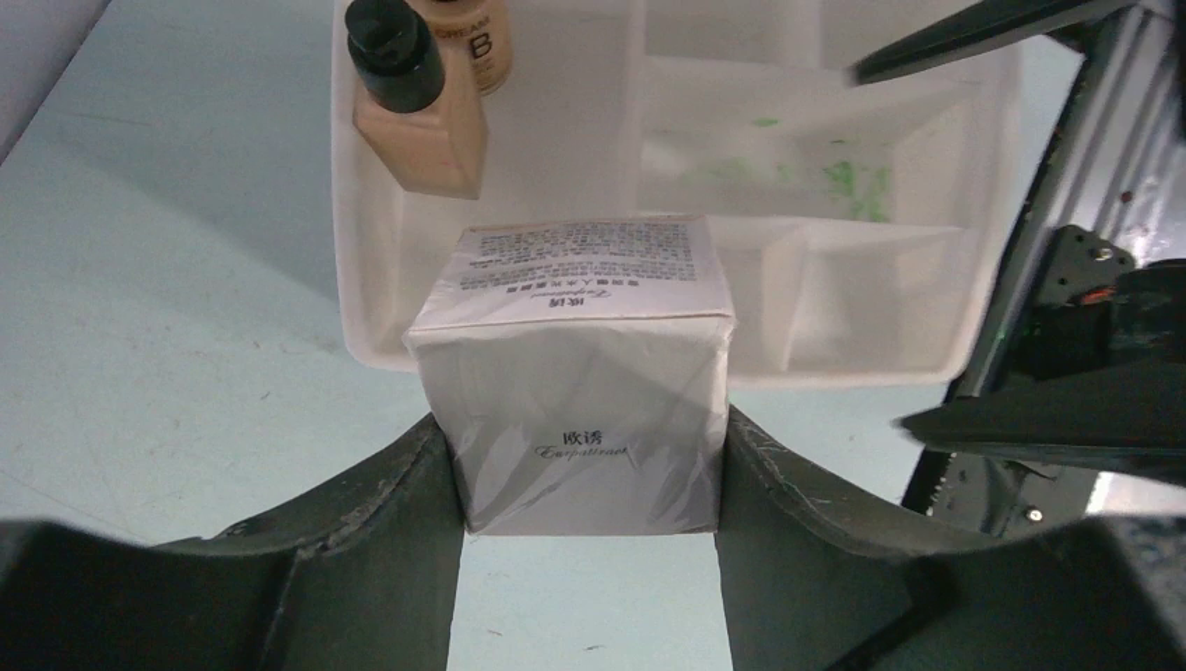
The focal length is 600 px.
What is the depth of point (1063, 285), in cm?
47.9
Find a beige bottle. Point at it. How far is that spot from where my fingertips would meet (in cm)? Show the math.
Where the fingertips would meet: at (589, 409), depth ≈ 14.9 cm
Beige bottle: at (417, 104), depth ≈ 17.5 cm
Forward = object depth − fingertip depth = 17.5 − 14.9 = 2.6 cm
Right of the fingertips ≈ -5.1 cm
Down from the fingertips ≈ -8.6 cm
Distance = √(forward² + right² + down²) = √(2.6² + (-5.1)² + (-8.6)²) = 10.3 cm
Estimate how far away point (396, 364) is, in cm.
21.8
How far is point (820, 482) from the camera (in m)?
0.09
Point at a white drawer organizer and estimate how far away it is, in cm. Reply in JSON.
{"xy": [677, 105], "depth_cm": 23.3}
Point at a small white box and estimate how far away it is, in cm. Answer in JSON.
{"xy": [569, 334], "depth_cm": 10.3}
